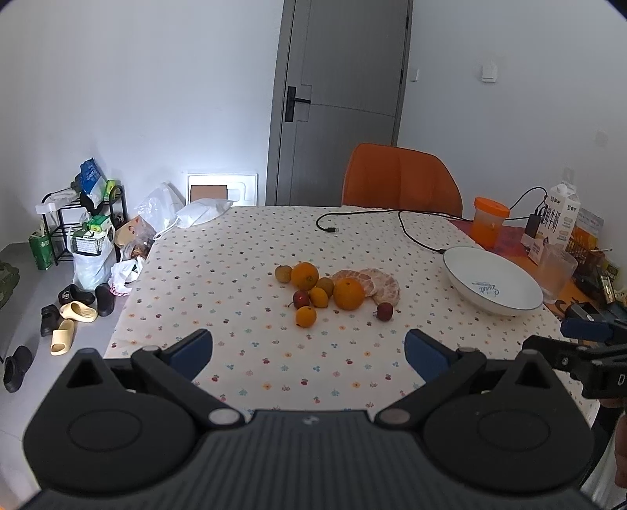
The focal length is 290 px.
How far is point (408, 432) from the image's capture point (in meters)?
0.05

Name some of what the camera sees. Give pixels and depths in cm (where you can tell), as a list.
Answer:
- orange chair (399,180): 100.3 cm
- black cable (441,251)
- milk carton (558,219): 52.2 cm
- white bowl (495,274): 49.4 cm

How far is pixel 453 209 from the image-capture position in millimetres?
971

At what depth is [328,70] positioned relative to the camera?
1.58 metres

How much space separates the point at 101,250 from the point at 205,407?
1770 millimetres

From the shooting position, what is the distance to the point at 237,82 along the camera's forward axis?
152.6 cm

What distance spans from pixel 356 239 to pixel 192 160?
1.54 m

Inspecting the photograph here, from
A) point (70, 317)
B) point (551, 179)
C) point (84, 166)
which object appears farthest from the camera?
point (84, 166)

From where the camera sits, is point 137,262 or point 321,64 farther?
point 321,64

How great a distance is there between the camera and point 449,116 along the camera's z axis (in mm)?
1325

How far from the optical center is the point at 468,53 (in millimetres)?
1061

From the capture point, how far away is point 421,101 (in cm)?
155.1

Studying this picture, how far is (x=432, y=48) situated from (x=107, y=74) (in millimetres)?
2071

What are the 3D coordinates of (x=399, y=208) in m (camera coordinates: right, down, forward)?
(0.323, -0.196, 1.022)

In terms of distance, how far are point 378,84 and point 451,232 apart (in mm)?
1503

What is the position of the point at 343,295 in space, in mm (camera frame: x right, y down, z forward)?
(42, 43, 377)

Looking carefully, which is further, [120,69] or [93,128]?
[93,128]

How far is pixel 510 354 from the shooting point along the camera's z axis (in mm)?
322
